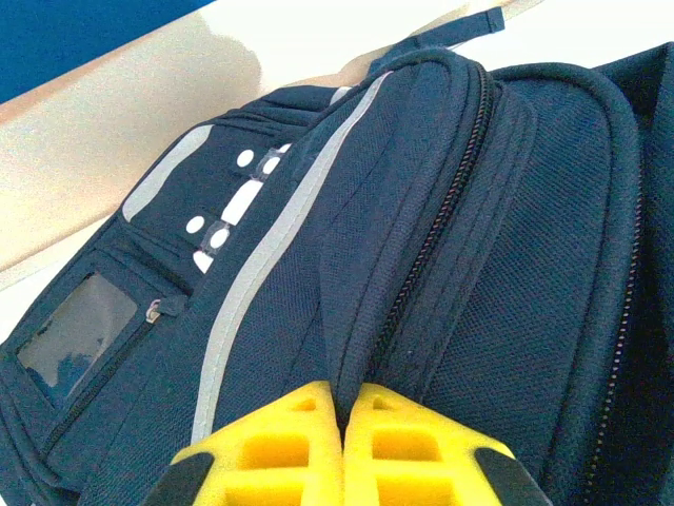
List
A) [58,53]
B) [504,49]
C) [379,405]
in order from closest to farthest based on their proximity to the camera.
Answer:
[379,405] → [58,53] → [504,49]

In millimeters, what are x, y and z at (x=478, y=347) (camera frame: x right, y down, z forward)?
(33, 22, 97)

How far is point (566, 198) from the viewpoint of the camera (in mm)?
109

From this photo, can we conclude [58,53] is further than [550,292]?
Yes

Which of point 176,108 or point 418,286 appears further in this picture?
point 176,108

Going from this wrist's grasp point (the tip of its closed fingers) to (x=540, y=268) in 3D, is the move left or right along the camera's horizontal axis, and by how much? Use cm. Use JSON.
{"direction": "right", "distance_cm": 4.9}

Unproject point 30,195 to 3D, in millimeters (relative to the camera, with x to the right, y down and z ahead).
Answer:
(-281, -52, 374)

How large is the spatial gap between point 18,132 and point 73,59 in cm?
7.8

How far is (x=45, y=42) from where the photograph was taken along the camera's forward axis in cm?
29.3

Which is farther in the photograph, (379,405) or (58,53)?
(58,53)

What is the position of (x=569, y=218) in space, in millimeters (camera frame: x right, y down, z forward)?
(59, -9, 106)

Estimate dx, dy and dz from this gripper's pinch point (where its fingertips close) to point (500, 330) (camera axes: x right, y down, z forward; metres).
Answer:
(0.037, -0.016, 0.004)

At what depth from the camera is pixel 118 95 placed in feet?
1.138

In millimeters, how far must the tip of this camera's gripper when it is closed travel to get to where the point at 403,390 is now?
14

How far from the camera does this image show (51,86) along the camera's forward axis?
316mm

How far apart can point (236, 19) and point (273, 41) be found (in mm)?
41

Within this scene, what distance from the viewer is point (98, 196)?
1.349 feet

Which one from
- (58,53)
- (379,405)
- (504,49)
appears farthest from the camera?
(504,49)

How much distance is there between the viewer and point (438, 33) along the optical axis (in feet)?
1.472

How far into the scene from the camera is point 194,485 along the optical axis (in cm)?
5.8

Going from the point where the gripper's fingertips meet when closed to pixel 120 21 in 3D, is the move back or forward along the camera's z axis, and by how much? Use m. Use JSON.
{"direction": "forward", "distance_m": 0.213}

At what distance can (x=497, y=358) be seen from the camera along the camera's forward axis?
95 millimetres

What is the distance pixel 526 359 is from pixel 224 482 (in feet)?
0.225

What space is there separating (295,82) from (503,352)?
15.64 inches

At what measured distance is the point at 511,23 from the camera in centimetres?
45.2

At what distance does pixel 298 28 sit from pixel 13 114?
24.7 cm

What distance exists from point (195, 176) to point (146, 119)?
10.1 cm
